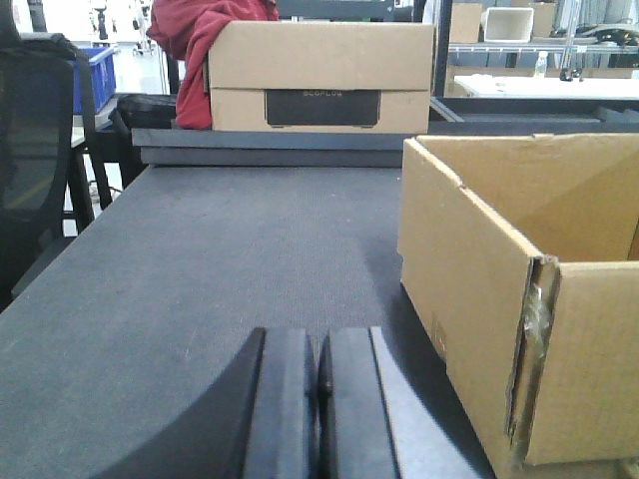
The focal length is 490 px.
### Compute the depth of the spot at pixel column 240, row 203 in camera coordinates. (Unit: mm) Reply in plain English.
The camera sees the spot at pixel column 240, row 203 at a depth of 871mm.

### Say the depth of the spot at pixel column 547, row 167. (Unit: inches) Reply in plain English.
The spot at pixel column 547, row 167 has a depth from the camera of 22.7in.

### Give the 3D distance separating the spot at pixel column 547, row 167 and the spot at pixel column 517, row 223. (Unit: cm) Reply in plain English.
The spot at pixel column 547, row 167 and the spot at pixel column 517, row 223 sit about 7.3cm from each other.

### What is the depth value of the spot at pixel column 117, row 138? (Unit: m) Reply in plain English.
The camera is separated from the spot at pixel column 117, row 138 by 1.402m.

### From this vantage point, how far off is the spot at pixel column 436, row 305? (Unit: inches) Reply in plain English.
The spot at pixel column 436, row 305 has a depth from the camera of 19.0in.

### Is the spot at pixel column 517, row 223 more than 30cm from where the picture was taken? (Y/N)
Y

